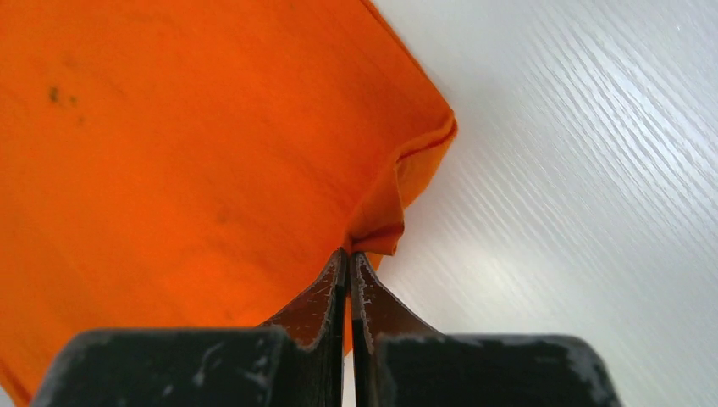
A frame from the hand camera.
Distance from camera to pixel column 34, row 43: does it exceed 100 millimetres? -> Yep
Which is farther away in this picture, pixel column 356, row 259 or pixel column 330, row 327? -> Pixel column 356, row 259
is the camera less than 100 millimetres away from pixel column 293, row 137 -> Nope
